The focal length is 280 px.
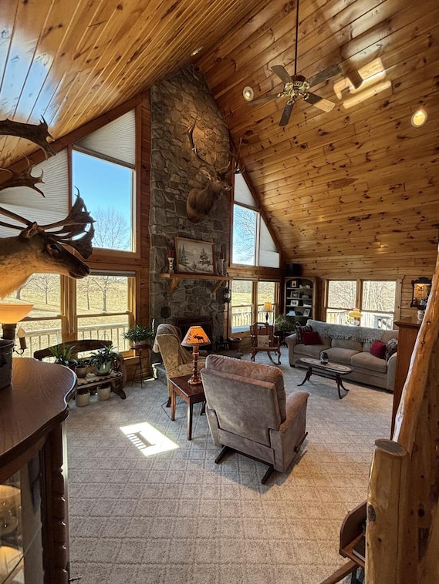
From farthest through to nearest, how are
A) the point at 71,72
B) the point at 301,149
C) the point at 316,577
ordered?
1. the point at 301,149
2. the point at 71,72
3. the point at 316,577

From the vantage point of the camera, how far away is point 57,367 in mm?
1238

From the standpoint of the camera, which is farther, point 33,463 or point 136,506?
point 136,506

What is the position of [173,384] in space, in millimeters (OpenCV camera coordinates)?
(-551, 1130, 3372)

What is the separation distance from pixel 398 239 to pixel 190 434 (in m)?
5.74

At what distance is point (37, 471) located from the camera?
891mm

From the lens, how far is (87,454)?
2.81 metres

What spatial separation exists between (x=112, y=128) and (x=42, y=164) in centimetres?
139

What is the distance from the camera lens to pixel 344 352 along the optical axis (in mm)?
5426

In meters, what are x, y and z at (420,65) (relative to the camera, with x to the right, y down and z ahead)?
(2.82, -3.16, 3.86)

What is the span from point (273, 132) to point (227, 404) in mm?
5494

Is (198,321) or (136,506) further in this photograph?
(198,321)

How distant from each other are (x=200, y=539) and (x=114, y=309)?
3768 millimetres

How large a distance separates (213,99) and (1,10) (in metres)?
5.59

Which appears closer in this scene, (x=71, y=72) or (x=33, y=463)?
(x=33, y=463)

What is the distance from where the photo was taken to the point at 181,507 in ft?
7.02

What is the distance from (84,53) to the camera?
2.42m

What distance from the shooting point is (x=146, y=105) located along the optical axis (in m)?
5.11

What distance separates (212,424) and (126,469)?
890mm

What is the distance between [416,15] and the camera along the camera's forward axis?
353cm

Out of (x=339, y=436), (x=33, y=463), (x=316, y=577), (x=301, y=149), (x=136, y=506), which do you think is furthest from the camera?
(x=301, y=149)

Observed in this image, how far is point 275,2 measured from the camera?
3.98 m

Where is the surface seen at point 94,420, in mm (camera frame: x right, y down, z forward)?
(-1592, 1646, 3548)
